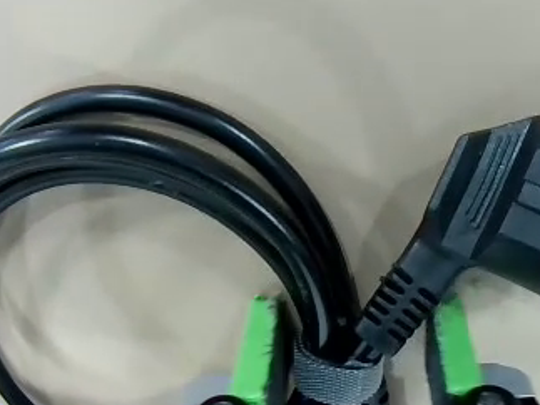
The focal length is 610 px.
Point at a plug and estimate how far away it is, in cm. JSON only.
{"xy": [525, 189], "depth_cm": 11.6}
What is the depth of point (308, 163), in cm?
14.2
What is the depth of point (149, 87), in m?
0.132
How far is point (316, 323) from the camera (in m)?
0.138
